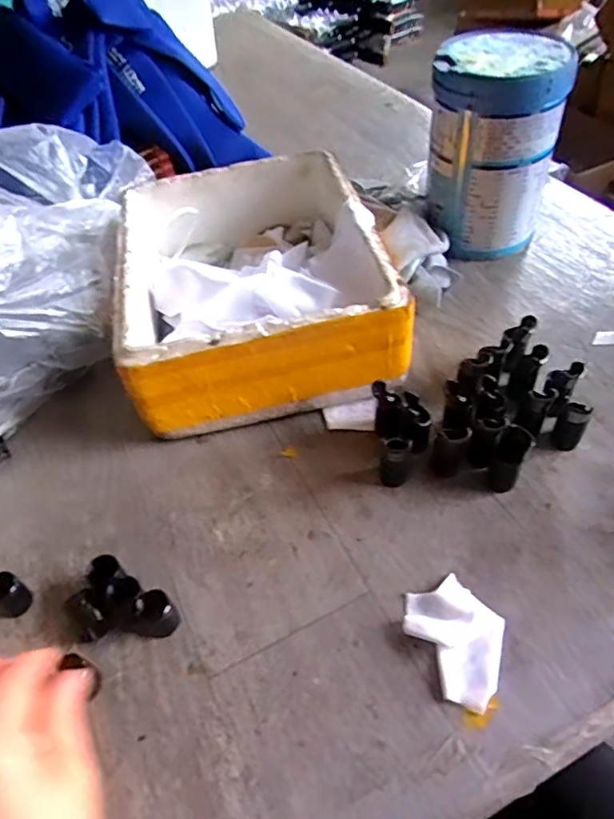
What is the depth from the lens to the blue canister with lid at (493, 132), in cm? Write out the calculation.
Opposite edges: (504, 30), (493, 260)
Physical size parallel to the image plane ≈ 24.2 cm
Size in pixels = √((504 - 493)² + (260 - 30)²) = 230 px
Focal length ≈ 560 px
Distance = focal length · physical size / size in pixels = 560 · 24.2 / 230 = 58.9 cm
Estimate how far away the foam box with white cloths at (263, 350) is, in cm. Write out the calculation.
Opposite edges: (114, 301), (415, 303)
Physical size parallel to the image plane ≈ 29.0 cm
Size in pixels = √((415 - 114)² + (303 - 301)²) = 301 px
Distance = focal length · physical size / size in pixels = 560 · 29.0 / 301 = 54.0 cm
